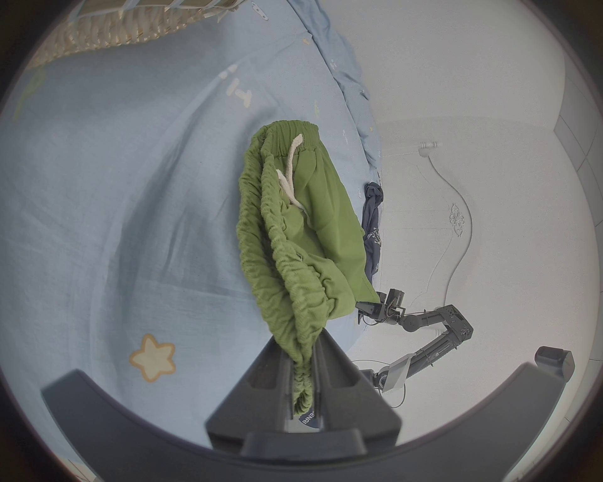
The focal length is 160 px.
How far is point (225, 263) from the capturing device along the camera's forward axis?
130mm

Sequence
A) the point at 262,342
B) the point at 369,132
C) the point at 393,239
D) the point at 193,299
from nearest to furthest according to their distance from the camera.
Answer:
1. the point at 193,299
2. the point at 262,342
3. the point at 369,132
4. the point at 393,239

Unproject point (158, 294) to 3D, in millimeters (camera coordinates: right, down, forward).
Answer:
(-94, 35, 83)

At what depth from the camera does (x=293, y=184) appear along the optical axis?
0.463ft

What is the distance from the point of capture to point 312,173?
0.490 ft

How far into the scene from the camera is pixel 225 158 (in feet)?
0.407

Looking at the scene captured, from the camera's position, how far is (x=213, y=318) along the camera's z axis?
0.386 feet

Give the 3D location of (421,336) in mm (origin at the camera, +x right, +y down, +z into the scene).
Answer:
(678, 540, 708)

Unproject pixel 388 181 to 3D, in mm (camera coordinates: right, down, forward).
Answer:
(675, -463, 1124)

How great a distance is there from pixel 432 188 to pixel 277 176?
1.288m

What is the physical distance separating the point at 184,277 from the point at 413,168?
1466mm

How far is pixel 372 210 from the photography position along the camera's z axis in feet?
2.232

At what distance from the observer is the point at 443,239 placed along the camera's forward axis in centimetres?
80.7

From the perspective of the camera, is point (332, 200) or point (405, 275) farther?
point (405, 275)

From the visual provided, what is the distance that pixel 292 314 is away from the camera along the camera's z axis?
0.241 ft

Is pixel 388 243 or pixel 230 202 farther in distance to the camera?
pixel 388 243

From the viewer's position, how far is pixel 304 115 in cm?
23.9

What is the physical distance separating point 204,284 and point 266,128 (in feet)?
0.462

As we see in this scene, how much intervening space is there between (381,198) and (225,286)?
760 millimetres

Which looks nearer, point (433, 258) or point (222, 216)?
point (222, 216)

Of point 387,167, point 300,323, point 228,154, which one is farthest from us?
point 387,167

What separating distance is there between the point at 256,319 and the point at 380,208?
1130 millimetres

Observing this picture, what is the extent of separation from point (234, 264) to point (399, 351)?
105.6 centimetres
